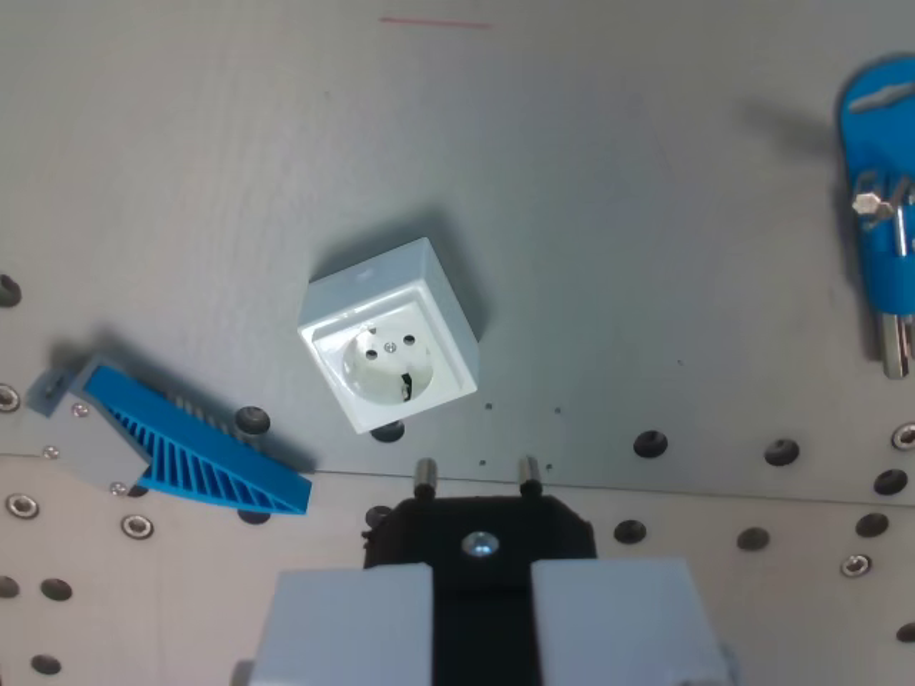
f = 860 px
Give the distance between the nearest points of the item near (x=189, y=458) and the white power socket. approximately 67mm
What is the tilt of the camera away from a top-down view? approximately 29°
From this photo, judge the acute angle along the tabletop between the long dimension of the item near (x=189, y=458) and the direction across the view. approximately 38°
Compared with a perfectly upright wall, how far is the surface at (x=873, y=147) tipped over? approximately 79°
